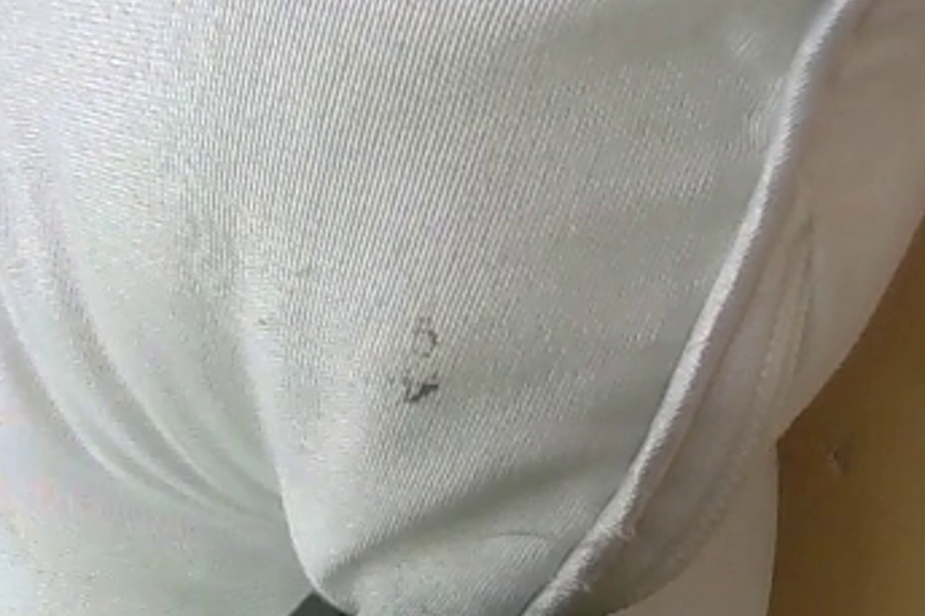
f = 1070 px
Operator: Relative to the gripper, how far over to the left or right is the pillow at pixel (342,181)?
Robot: 1.0 centimeters to the left
